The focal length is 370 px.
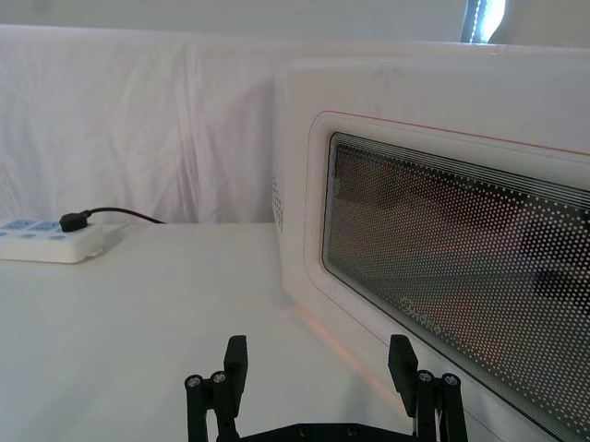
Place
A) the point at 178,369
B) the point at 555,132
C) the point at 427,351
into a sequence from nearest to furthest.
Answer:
1. the point at 555,132
2. the point at 427,351
3. the point at 178,369

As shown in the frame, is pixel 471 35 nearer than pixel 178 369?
No

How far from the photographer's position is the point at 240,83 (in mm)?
612

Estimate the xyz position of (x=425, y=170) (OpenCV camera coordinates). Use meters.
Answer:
(0.080, -0.031, 0.223)

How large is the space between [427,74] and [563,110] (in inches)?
2.92

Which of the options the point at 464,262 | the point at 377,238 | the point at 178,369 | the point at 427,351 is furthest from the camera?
the point at 178,369

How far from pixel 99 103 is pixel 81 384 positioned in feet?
1.551

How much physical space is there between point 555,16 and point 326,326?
0.917 m

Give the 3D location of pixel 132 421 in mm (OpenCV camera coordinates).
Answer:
(-116, 144, 260)

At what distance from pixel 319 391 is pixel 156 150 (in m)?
0.504

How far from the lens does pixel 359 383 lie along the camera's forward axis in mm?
299

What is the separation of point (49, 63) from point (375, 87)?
578 millimetres

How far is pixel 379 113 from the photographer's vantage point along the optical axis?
0.239 metres

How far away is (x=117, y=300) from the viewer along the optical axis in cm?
40.3

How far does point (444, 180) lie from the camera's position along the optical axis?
21.3 centimetres

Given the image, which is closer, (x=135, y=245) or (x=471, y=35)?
(x=135, y=245)

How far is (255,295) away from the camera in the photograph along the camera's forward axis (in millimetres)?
418

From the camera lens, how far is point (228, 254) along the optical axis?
0.516 metres

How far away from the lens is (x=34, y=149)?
61.6 cm

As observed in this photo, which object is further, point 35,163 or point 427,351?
point 35,163

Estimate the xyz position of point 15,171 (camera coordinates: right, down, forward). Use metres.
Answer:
(-0.480, -0.086, 0.626)

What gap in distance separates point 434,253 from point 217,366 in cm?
20.4

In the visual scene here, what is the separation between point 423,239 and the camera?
236 mm
